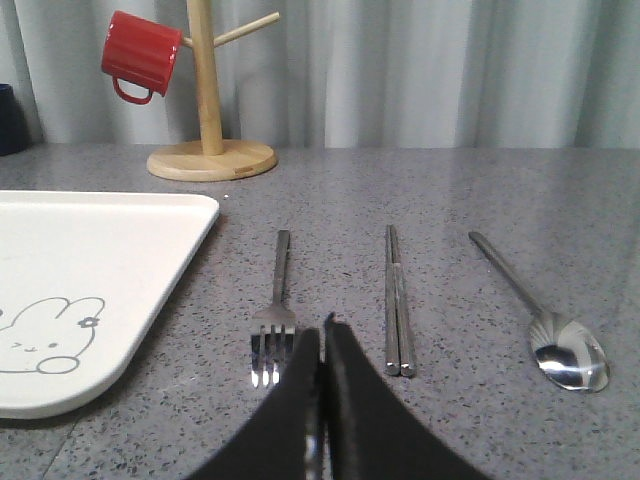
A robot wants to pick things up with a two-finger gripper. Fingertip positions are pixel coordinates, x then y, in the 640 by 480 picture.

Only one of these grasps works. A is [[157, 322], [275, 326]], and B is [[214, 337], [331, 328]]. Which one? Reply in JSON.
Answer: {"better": "B", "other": "finger_hits_object"}

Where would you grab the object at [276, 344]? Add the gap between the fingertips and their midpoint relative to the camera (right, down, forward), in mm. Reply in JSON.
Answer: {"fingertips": [[232, 335], [316, 333]], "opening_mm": 47, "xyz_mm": [-24, 59, 274]}

